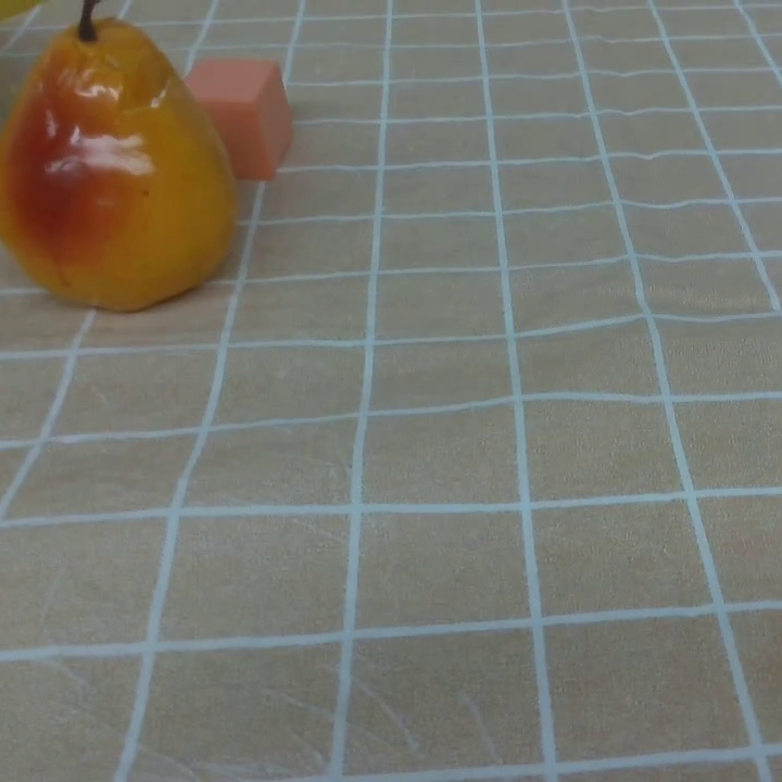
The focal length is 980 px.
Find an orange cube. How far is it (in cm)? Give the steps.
Location: (236, 85)
Endpoints: (223, 58), (281, 164)
Span in pixels = sqrt((281 - 223)^2 + (164 - 58)^2) = 121 px
Physical span ≈ 4.9 cm
Distance = focal length * physical span / span in pixels = 980 * 4.9 / 121 = 39.7 cm
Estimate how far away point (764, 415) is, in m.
0.310
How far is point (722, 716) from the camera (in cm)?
23.5
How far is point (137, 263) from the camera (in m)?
0.324
